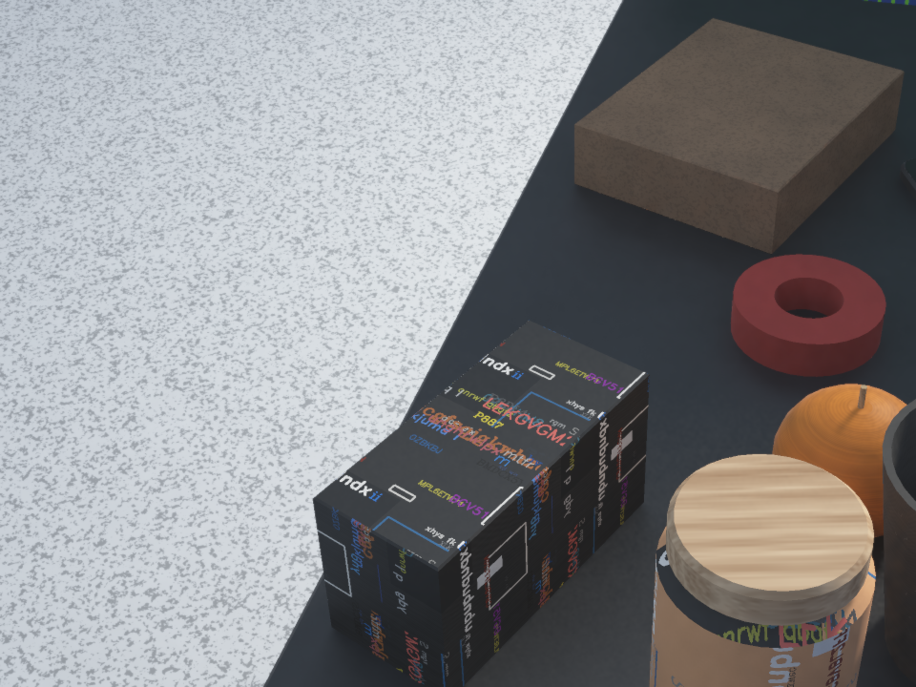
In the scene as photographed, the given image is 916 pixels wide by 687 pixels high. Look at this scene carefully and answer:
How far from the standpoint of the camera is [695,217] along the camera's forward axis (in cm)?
77.9

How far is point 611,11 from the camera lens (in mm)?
2454

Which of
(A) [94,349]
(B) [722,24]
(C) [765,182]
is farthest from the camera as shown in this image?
(A) [94,349]

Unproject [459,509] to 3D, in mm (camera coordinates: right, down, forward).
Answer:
(1, 59, 529)

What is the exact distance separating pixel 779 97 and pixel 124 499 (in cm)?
100.8

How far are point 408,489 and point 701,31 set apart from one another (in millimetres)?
437

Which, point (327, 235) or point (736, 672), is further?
point (327, 235)

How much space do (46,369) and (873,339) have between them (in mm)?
1298

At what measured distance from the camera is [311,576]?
1508mm

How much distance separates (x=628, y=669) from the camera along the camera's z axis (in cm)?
55.9

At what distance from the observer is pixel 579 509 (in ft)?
1.897

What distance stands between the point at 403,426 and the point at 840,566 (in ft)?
0.599

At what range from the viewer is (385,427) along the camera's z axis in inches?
66.11

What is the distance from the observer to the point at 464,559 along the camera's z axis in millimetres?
519

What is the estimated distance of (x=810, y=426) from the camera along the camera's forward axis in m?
0.582

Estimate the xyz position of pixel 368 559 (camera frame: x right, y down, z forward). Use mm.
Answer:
(-32, 77, 534)

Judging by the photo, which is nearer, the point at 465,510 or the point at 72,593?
the point at 465,510

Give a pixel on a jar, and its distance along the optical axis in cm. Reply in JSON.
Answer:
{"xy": [761, 578], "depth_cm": 44.4}
